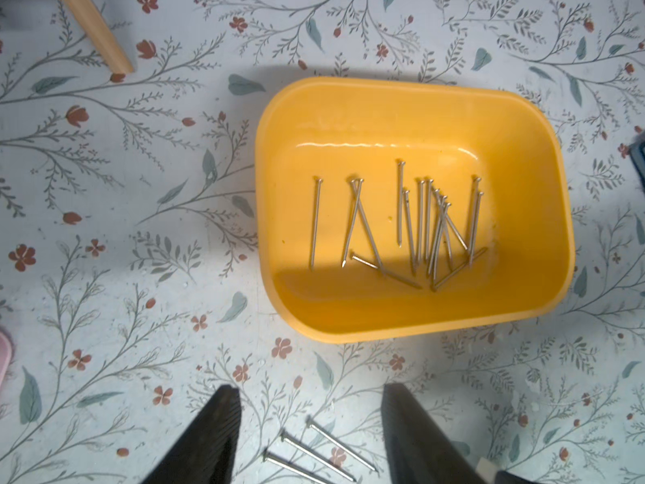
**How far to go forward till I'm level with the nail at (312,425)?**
Looks like 7.3 centimetres.

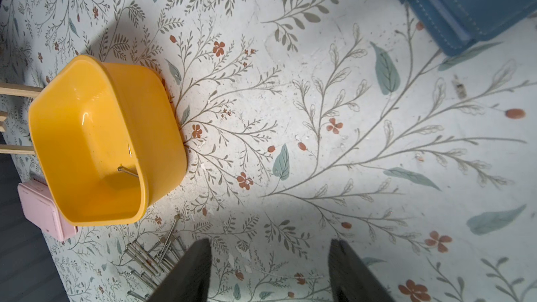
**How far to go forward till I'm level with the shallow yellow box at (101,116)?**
Looks like 24.4 centimetres.

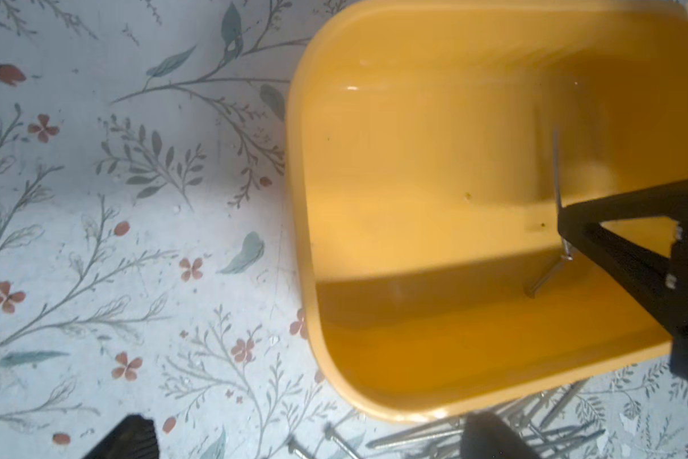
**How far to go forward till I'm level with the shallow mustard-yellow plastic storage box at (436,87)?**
Looks like 17.1 centimetres.

